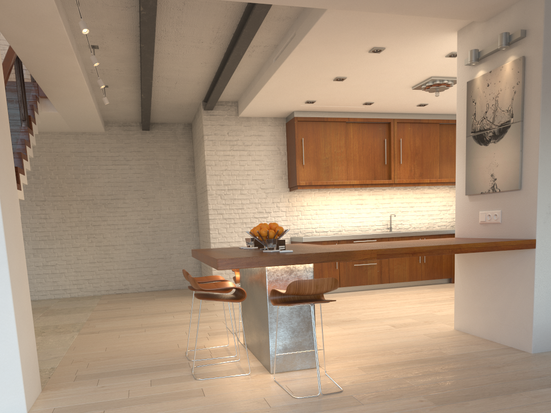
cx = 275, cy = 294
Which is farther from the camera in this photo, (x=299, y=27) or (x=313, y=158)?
(x=313, y=158)

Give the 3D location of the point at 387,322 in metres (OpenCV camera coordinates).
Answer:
(1.23, 0.32, 5.16)

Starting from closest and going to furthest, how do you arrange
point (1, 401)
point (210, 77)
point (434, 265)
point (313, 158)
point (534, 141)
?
point (1, 401) < point (534, 141) < point (210, 77) < point (313, 158) < point (434, 265)

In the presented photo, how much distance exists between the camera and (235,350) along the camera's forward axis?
4273mm

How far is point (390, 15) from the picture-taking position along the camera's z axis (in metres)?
3.93

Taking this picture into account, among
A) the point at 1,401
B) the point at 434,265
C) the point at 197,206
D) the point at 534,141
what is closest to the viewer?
the point at 1,401

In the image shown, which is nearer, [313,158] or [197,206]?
[313,158]

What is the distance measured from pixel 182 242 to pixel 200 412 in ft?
20.7

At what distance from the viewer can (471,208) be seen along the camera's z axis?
434 centimetres

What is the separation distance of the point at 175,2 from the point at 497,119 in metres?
2.90

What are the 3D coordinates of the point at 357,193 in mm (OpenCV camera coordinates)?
(1396, -1703, 7983)

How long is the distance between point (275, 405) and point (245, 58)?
13.9 feet

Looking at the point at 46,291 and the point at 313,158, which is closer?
the point at 313,158

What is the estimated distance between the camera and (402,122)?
24.8 ft

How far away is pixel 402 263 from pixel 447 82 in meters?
2.86

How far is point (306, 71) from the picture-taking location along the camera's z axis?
5.27 m

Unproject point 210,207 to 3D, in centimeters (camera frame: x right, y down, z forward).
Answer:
(-102, -135, 735)

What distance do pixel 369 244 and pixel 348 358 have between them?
992 millimetres

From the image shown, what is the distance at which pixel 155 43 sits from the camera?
16.0 feet

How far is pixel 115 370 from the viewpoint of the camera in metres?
3.84

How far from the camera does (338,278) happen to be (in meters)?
7.43

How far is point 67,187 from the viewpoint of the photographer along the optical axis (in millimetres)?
8177

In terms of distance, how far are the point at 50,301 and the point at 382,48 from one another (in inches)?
254
